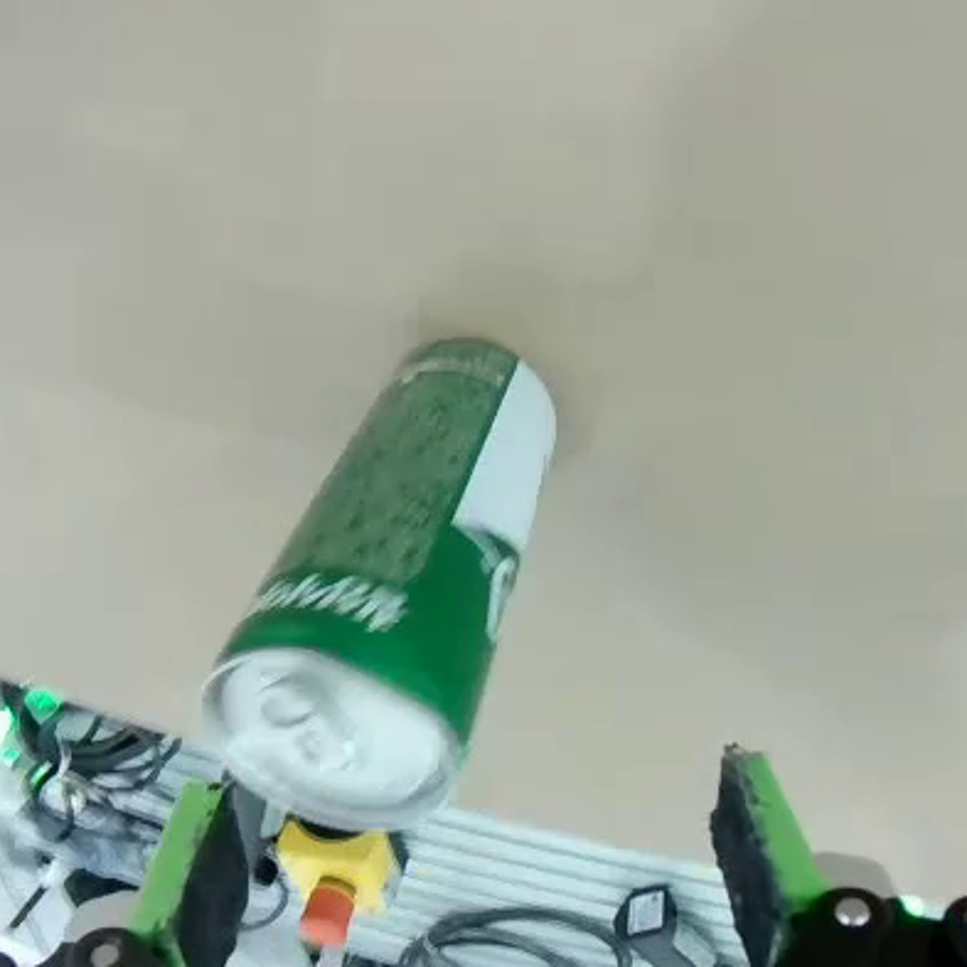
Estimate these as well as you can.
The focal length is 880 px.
Input: Looking at the green can, how wide is it? Use mm. Spell it out.
Output: forty-six millimetres
